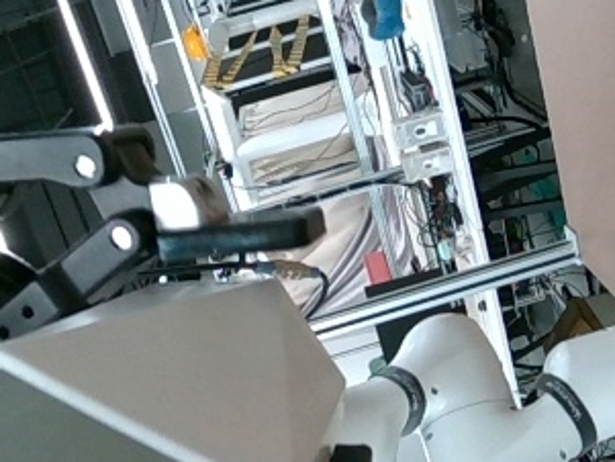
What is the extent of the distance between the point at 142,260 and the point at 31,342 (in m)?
0.073

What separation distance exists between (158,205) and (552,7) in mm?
1206

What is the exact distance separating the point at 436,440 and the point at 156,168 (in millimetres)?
652

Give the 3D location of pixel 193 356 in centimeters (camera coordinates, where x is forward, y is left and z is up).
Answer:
(15.4, 2.1, -2.4)

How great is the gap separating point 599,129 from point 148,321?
118.7 centimetres

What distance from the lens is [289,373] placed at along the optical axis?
0.162 meters

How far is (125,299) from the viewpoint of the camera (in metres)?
0.186

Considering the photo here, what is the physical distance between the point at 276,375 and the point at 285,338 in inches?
0.61

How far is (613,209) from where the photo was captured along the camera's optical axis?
126.8 centimetres

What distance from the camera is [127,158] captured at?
218 millimetres

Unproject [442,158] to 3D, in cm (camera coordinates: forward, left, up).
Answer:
(291.5, -50.4, 27.1)

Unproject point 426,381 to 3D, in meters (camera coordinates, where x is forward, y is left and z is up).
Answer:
(0.826, -0.125, -0.156)

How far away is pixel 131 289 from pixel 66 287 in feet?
0.056

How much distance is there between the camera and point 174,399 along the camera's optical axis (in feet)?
0.462

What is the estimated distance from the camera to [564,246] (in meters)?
1.612

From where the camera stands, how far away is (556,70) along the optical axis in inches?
53.38

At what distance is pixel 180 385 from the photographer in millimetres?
145

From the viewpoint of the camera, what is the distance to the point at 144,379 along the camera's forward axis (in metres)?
0.144
